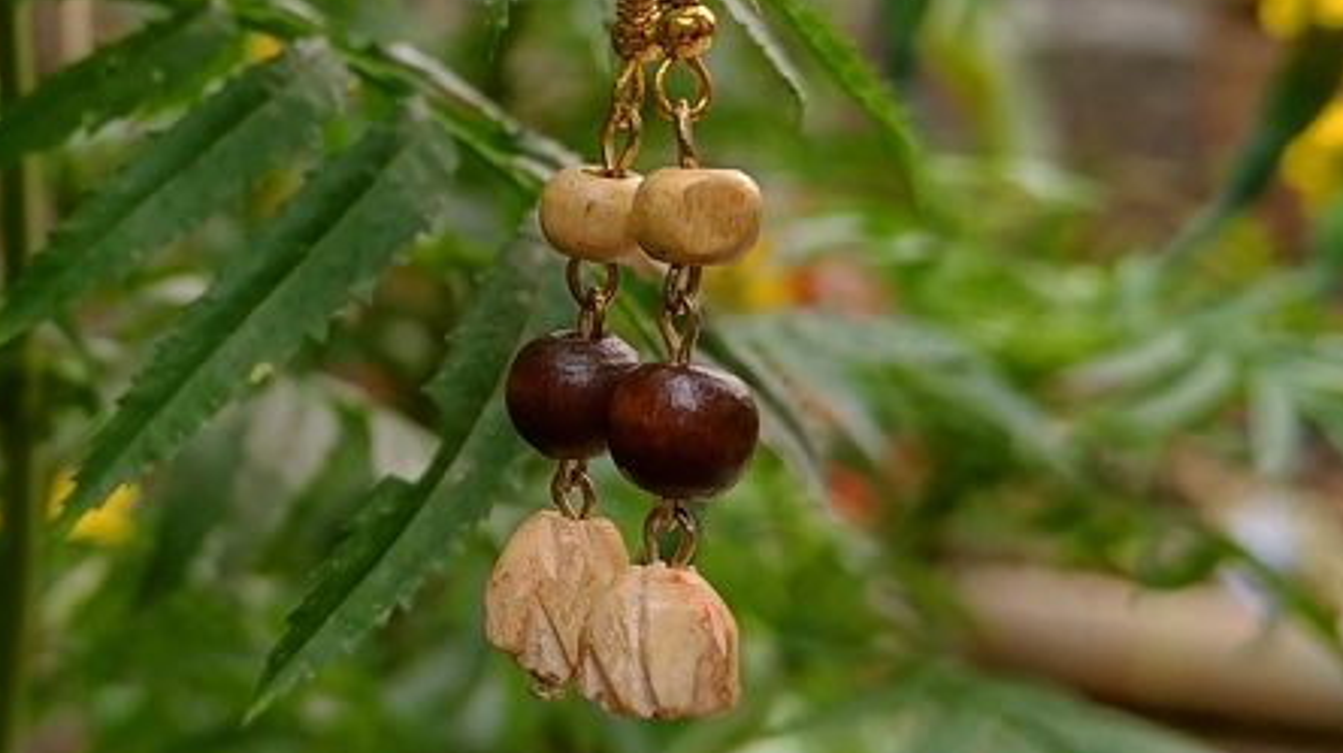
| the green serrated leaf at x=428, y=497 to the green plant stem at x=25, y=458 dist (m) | 0.08 |
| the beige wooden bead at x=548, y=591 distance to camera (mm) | 186 |
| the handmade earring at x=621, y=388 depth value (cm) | 18 |
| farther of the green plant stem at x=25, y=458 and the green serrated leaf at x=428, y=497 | green plant stem |
